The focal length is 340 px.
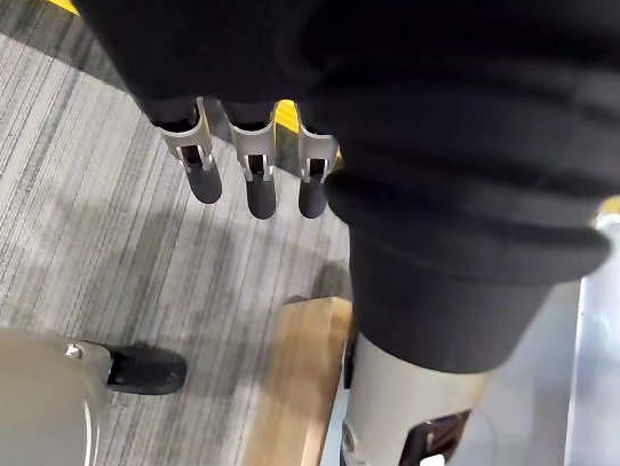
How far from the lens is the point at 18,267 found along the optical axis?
1.611 feet

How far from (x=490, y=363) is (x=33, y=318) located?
23.33 inches

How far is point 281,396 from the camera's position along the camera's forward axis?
0.575m

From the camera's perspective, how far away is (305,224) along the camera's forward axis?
675 millimetres

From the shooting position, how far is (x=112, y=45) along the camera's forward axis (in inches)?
2.88

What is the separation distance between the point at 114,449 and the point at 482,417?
0.492 metres

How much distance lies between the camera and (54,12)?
590 millimetres

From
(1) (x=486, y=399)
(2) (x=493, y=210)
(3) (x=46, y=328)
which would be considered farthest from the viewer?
(3) (x=46, y=328)

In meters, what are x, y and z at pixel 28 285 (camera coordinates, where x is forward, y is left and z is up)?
(0.489, 0.384, -0.073)

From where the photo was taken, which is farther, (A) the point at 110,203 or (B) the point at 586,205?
(A) the point at 110,203

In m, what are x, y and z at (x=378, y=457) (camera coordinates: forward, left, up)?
(0.076, -0.016, -0.052)

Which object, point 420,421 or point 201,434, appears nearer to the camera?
point 420,421

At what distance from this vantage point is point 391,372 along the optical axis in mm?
65

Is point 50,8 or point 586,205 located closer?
point 586,205

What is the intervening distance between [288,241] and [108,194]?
11.64 inches

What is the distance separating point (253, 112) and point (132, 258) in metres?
0.482

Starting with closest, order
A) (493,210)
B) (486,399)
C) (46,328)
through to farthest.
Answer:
1. (493,210)
2. (486,399)
3. (46,328)

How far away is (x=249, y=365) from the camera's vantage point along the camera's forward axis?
0.568m

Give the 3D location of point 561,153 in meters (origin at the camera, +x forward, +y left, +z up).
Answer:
(0.044, -0.033, 0.010)

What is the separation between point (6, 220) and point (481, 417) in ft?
2.054

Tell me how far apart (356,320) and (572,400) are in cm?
22.9

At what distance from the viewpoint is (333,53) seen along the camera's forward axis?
0.055 metres

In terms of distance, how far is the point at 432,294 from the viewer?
54mm
